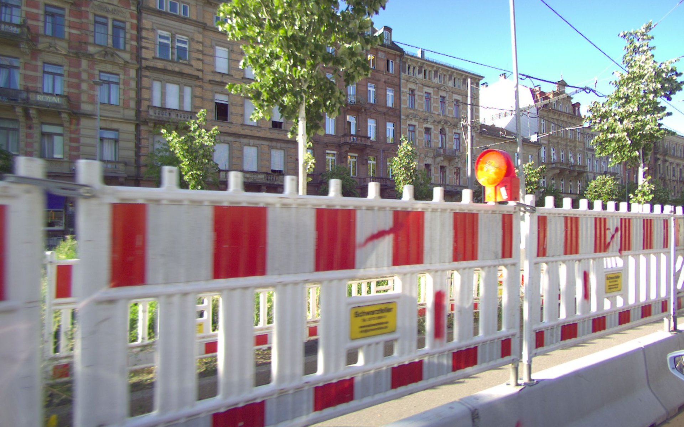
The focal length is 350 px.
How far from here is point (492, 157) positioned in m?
44.3

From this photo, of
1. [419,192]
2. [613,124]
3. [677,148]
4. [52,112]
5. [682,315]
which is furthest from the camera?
[677,148]

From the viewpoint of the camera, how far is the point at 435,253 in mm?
1707

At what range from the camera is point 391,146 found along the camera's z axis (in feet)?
119

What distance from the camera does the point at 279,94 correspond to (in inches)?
53.4

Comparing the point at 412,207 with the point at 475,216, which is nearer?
the point at 475,216

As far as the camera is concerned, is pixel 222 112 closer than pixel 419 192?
Yes

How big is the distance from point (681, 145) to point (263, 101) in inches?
4096

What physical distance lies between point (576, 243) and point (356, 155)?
106 feet

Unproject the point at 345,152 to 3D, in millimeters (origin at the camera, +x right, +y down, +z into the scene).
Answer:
(50, -5826, 33432)

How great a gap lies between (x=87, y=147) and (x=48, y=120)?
2.67m

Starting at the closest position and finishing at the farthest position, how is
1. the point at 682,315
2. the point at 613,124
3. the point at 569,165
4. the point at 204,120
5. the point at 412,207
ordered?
the point at 204,120
the point at 682,315
the point at 613,124
the point at 412,207
the point at 569,165

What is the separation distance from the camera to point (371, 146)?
3486 centimetres

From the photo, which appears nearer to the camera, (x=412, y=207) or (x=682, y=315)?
(x=682, y=315)

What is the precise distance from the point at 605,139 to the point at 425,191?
2178cm

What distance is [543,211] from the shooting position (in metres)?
50.2

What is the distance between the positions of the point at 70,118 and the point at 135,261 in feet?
89.0

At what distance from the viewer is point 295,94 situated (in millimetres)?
1415

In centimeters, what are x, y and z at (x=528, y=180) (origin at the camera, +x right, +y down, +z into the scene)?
(1210, -223, 2310)

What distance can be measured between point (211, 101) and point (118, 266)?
2.38 m

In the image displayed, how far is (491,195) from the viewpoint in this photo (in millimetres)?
36117

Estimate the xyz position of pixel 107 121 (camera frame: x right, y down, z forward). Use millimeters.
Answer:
(-16281, -6257, 24072)

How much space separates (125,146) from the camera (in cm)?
2459
